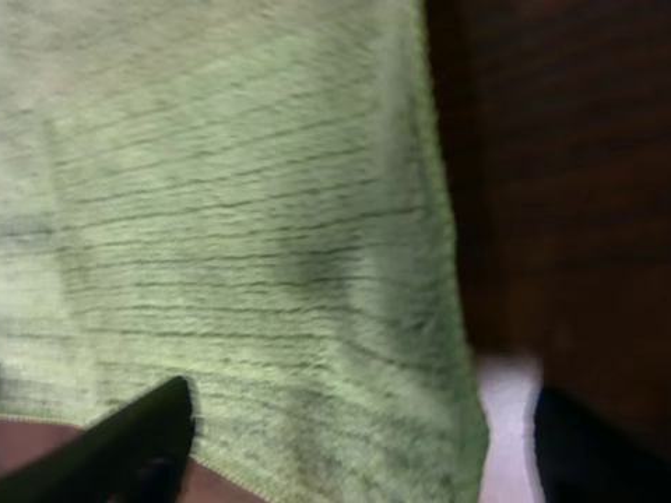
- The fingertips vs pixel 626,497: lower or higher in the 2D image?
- higher
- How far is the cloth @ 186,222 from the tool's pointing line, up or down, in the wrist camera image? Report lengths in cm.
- 2.3 cm up
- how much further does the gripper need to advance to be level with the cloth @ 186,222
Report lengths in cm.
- around 5.3 cm
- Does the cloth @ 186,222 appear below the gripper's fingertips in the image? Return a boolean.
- false
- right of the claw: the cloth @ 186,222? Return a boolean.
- false
